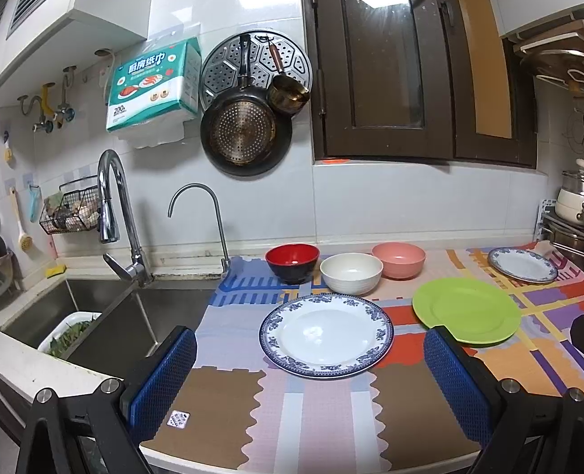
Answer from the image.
the blue-rimmed plate at pixel (325, 336) depth estimate: 43.0 cm
nearest to cam (the surface at (150, 394)|the surface at (226, 21)): the surface at (150, 394)
camera depth of the surface at (430, 242): 68.7 cm
